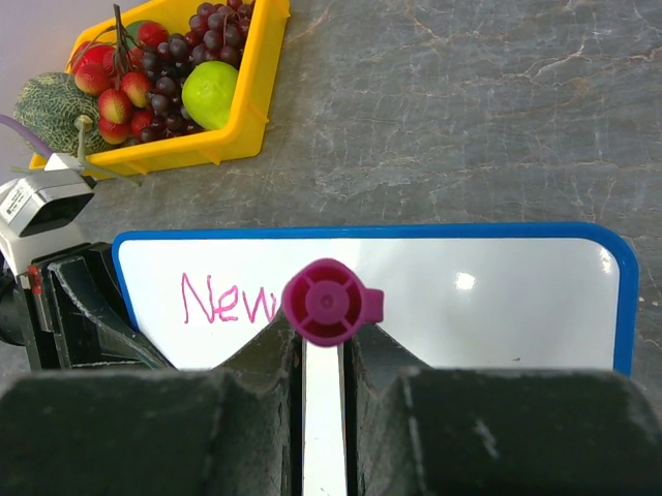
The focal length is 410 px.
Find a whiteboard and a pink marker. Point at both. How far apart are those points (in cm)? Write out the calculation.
Whiteboard: pixel (481, 295), depth ≈ 17.7 cm
Pink marker: pixel (327, 302), depth ≈ 8.1 cm
Difference in the image plane ≈ 6.8 cm
Depth difference = 17.7 - 8.1 = 9.6 cm
Distance = √(difference in the image plane² + depth difference²) = √(6.8² + 9.6²) = 11.8 cm
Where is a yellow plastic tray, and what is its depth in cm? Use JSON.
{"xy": [238, 140], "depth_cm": 41.6}
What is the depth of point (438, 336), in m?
0.192
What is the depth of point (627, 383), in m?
0.035
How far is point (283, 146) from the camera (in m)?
0.436
